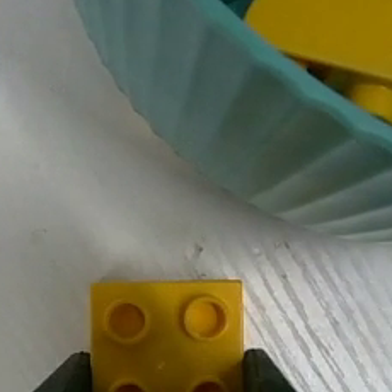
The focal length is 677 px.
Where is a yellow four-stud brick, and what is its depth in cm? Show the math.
Pixel: (167, 358)
Edges: (91, 358), (242, 358)
Size in pixels = 242 − 91 = 151 px
Real size ≈ 3.0 cm
Distance = focal length × real size ÷ size in pixels = 677 × 3.0 ÷ 151 = 13.5 cm
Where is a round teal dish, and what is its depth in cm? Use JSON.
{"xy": [210, 91], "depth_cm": 8.1}
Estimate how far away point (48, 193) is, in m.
0.154
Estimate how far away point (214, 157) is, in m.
0.108
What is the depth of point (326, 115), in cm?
6.4
